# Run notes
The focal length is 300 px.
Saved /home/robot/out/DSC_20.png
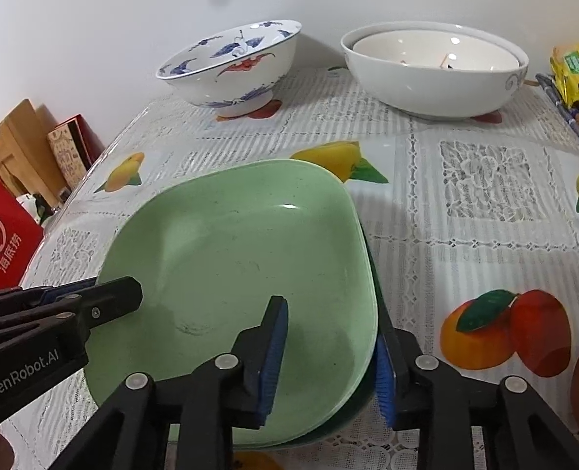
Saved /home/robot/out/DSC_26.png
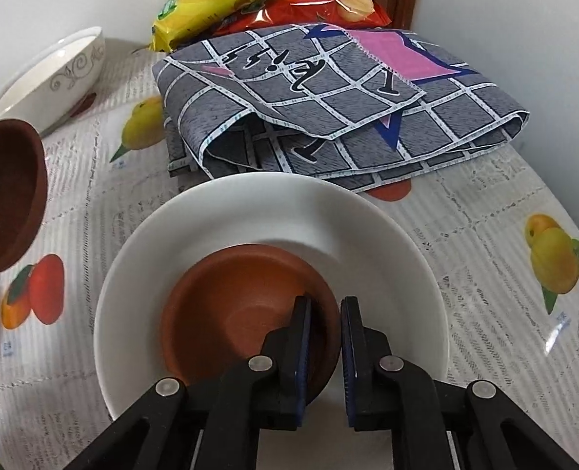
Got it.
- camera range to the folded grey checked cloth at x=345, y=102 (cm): 19.1
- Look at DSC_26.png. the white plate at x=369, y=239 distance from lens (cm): 11.2
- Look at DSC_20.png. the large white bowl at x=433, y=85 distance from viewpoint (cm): 19.3
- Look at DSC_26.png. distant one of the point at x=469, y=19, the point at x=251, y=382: point at x=469, y=19
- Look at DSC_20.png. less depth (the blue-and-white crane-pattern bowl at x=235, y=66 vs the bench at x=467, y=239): bench
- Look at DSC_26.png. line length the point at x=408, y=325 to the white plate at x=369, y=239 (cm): 3.6
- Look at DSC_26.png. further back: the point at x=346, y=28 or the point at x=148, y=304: point at x=346, y=28
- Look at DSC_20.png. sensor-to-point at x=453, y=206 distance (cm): 18.2
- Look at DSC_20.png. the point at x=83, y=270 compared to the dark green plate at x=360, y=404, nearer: dark green plate at x=360, y=404
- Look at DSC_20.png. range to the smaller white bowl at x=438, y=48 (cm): 28.5
